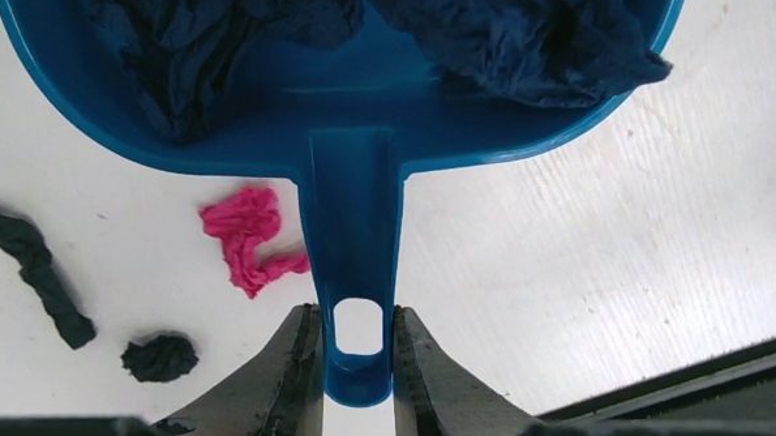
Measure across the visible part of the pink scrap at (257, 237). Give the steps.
Actual size ≈ 4.1 cm
Opposite edges: (223, 255), (280, 226)
Size in pixels = sqrt((280 - 223)^2 + (255 - 226)^2) = 64 px
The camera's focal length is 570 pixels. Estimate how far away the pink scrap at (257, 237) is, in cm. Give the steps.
Distance from the camera = focal length * actual size / size in pixels = 570 * 4.1 / 64 = 36.5 cm
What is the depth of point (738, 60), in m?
0.291
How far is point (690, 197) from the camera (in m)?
0.327
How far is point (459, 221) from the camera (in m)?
0.348
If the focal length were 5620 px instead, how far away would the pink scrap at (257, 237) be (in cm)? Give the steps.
Distance from the camera = focal length * actual size / size in pixels = 5620 * 4.1 / 64 = 360.0 cm
